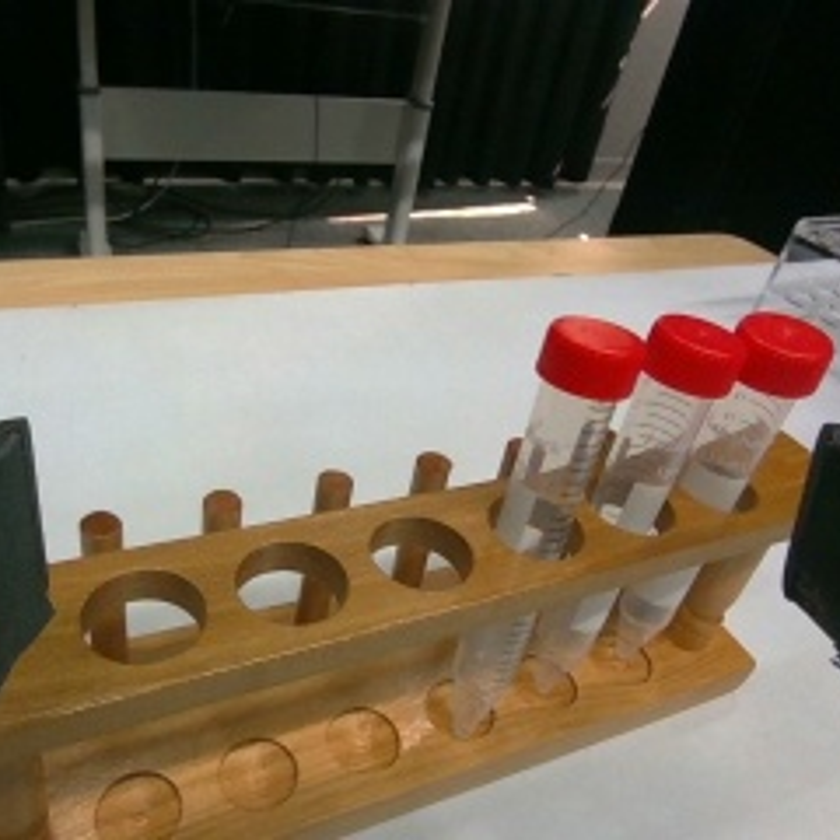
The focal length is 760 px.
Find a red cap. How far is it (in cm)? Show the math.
Position in the image: (593, 351)
Edges: (543, 342), (636, 373)
Apparent size = √((636 - 543)² + (373 - 342)²) = 98 px
True size ≈ 1.9 cm
Distance from the camera = focal length · true size / apparent size = 760 · 1.9 / 98 = 14.7 cm
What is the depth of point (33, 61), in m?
1.911
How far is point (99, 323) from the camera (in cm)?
38.4
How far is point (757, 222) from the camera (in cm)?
128.3
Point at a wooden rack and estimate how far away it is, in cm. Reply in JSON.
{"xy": [253, 722], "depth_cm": 20.4}
